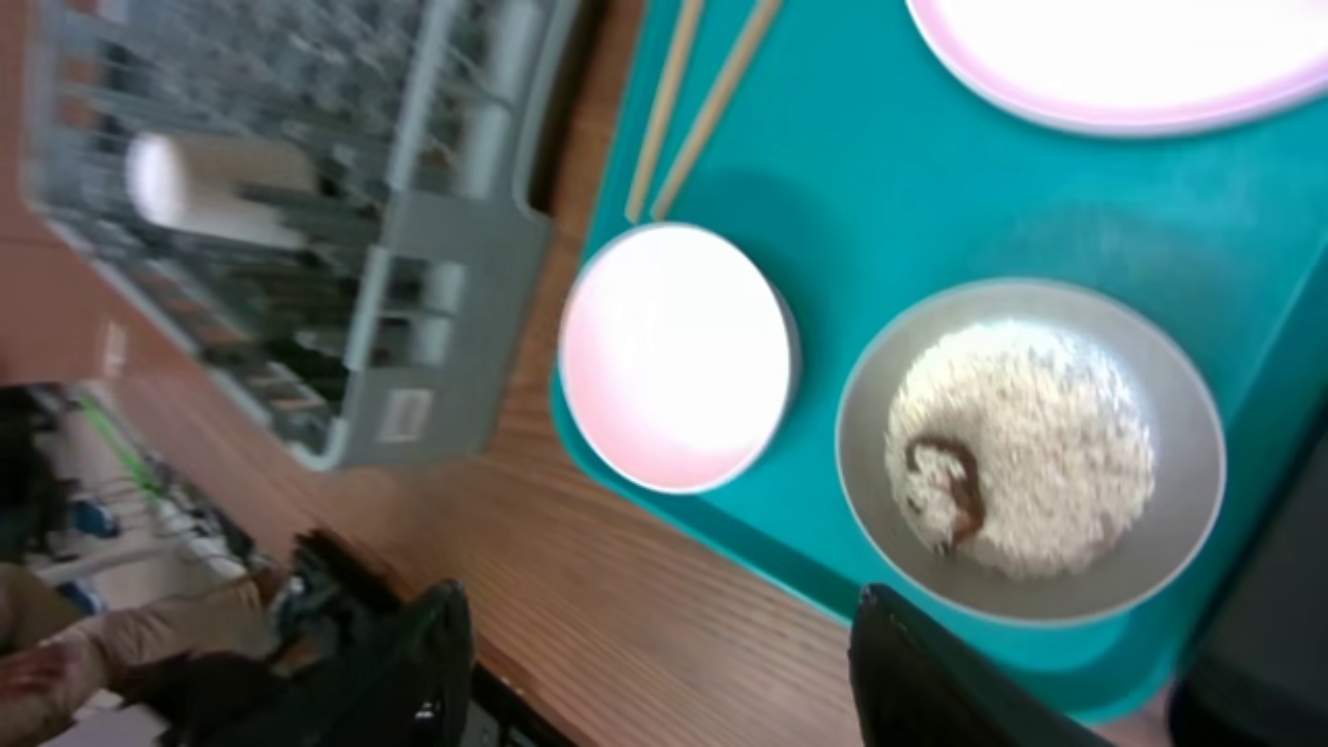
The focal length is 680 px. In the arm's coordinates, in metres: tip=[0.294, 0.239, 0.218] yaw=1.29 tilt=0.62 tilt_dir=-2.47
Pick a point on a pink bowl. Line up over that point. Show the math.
Pink bowl: at (679, 335)
Going straight down, the gripper lands at: (920, 420)
Offset right in the picture ≈ -0.120 m
Offset up in the picture ≈ 0.032 m
Picture right, in the arm's axes = (cos(yaw), sin(yaw)) = (cos(1.29), sin(1.29)) = (0.277, 0.961)
Picture up, in the arm's axes = (-sin(yaw), cos(yaw)) = (-0.961, 0.277)
Move = offset right * picture right + offset up * picture up = -0.120 * (0.277, 0.961) + 0.032 * (-0.961, 0.277) = (-0.064, -0.106) m
Target = tip + move = (0.294, 0.239) + (-0.064, -0.106) = (0.230, 0.133) m
Distance to move = sqrt((-0.064)^2 + (-0.106)^2) = 0.124 m
Lined up before moving (within 0.02 m)? 0.124 >= 0.02, so no
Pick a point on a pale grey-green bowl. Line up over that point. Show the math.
Pale grey-green bowl: at (1063, 600)
Going straight down, the gripper lands at: (920, 420)
Offset right in the picture ≈ 0.054 m
Offset up in the picture ≈ -0.058 m
Picture right, in the arm's axes = (cos(yaw), sin(yaw)) = (cos(1.29), sin(1.29)) = (0.277, 0.961)
Picture up, in the arm's axes = (-sin(yaw), cos(yaw)) = (-0.961, 0.277)
Move = offset right * picture right + offset up * picture up = 0.054 * (0.277, 0.961) + (-0.058) * (-0.961, 0.277) = (0.071, 0.036) m
Target = tip + move = (0.294, 0.239) + (0.071, 0.036) = (0.365, 0.275) m
Distance to move = sqrt(0.071^2 + 0.036^2) = 0.080 m
Lined up before moving (within 0.02 m)? 0.080 >= 0.02, so no
